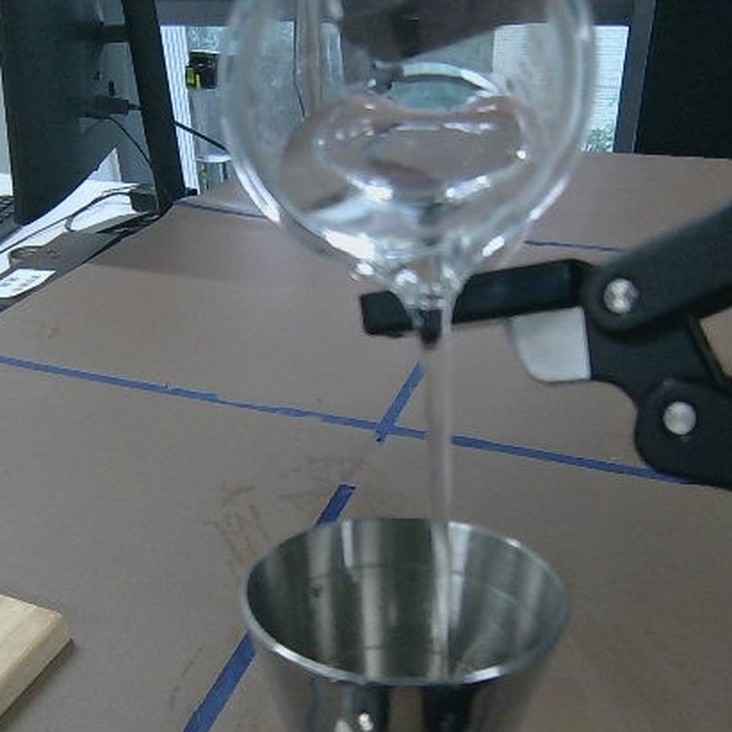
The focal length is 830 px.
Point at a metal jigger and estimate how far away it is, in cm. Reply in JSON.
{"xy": [401, 658], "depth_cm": 13.5}
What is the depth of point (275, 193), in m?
0.131
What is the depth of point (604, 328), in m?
0.130
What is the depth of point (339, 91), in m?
0.135
